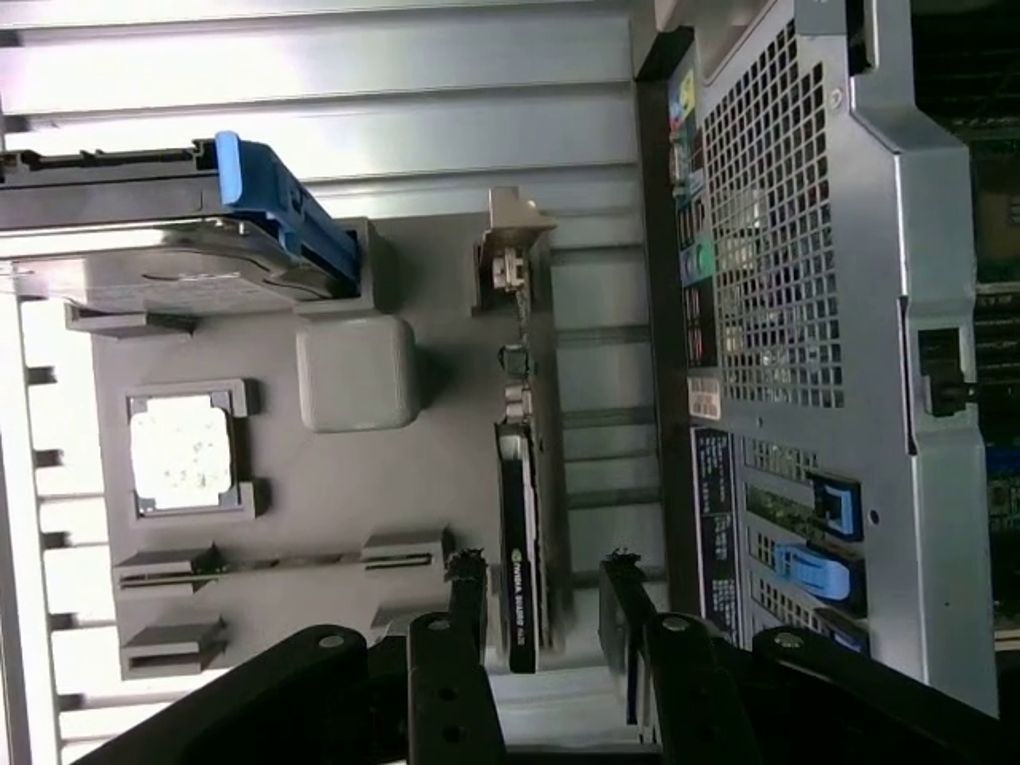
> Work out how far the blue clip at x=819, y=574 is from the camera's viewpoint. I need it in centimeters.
Approximately 17.4 centimeters.
